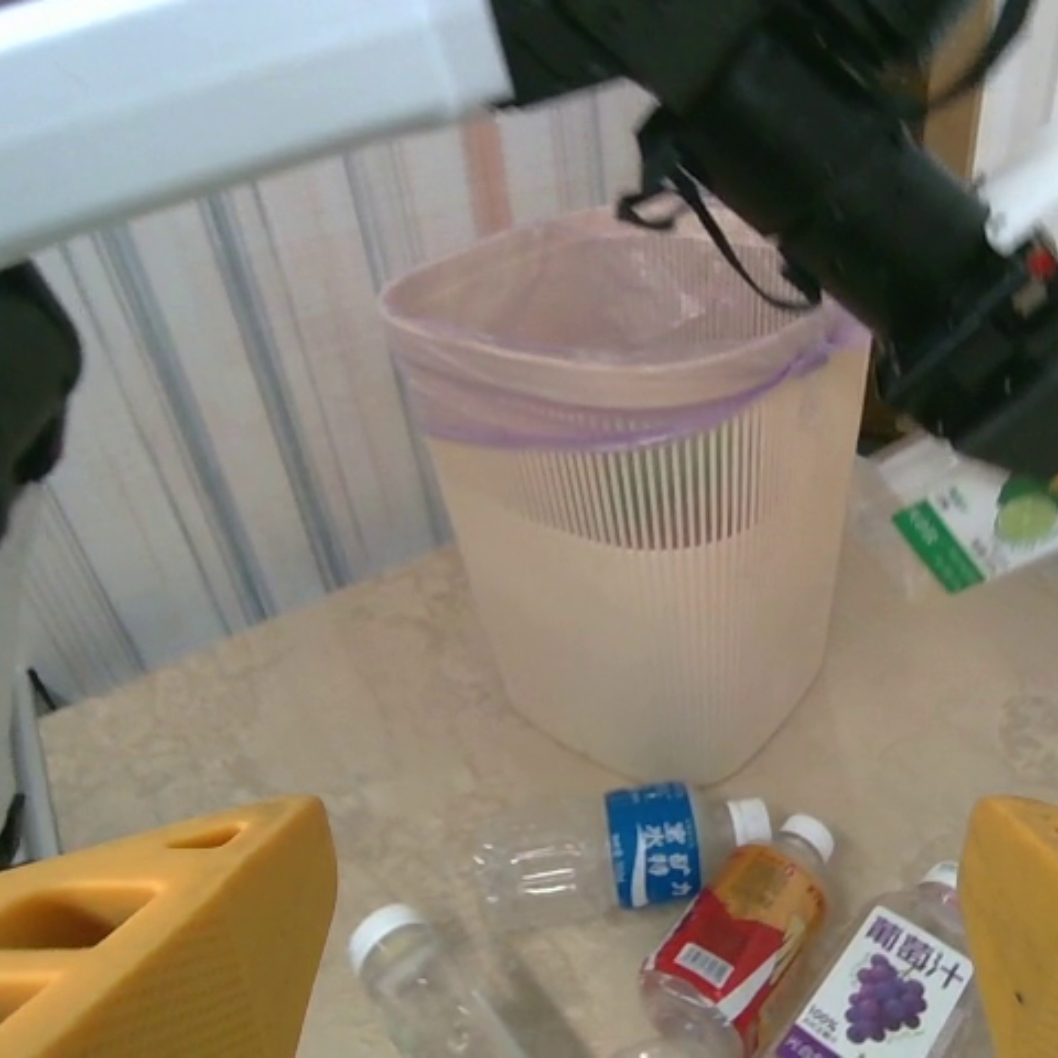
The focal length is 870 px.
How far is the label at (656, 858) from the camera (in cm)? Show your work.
Actual span: about 5.7 cm
Edge pixels: (644, 788), (663, 899)
Span in pixels = sqrt((663 - 644)^2 + (899 - 788)^2) = 113 px
Depth = focal length * actual span / span in pixels = 870 * 5.7 / 113 = 43.9 cm
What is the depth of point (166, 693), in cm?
66.6
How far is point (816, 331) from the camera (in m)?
0.413
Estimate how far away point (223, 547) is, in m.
0.756
